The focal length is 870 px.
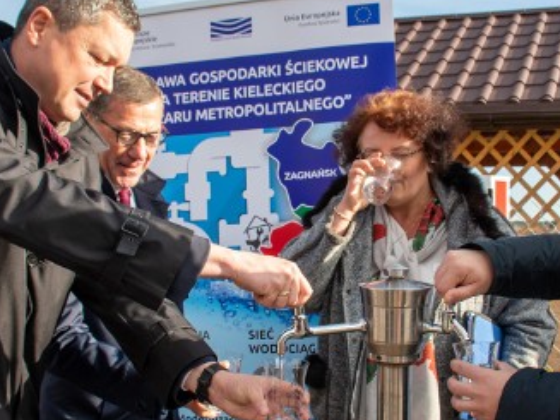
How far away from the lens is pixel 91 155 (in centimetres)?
223

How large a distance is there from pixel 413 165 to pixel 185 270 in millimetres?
1326

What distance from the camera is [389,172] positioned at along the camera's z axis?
273cm

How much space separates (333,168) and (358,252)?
65cm

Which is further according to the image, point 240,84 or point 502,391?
point 240,84

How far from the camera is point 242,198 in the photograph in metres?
3.54

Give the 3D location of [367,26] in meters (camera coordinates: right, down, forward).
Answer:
(0.33, -0.69, 3.27)

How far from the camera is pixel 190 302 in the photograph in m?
3.63

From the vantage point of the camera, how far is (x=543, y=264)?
1.91 m

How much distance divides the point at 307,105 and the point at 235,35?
44 centimetres

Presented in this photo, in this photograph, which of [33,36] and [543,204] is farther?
[543,204]

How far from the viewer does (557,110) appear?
24.8ft

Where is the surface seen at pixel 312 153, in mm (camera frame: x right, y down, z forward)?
(129, -222, 3420)

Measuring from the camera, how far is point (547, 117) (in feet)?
25.7

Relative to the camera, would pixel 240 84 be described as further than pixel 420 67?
No

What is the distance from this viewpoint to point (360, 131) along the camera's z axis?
9.56 feet

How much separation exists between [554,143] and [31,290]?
643cm

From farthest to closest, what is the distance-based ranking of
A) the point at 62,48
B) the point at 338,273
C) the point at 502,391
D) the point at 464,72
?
the point at 464,72 → the point at 338,273 → the point at 62,48 → the point at 502,391

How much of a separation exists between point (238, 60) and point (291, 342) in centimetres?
115

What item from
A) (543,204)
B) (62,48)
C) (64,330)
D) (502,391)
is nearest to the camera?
(502,391)

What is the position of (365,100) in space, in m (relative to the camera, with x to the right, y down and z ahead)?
(0.29, -0.37, 2.96)

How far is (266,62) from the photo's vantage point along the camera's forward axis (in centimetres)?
349

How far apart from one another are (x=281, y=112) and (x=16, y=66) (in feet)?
5.31
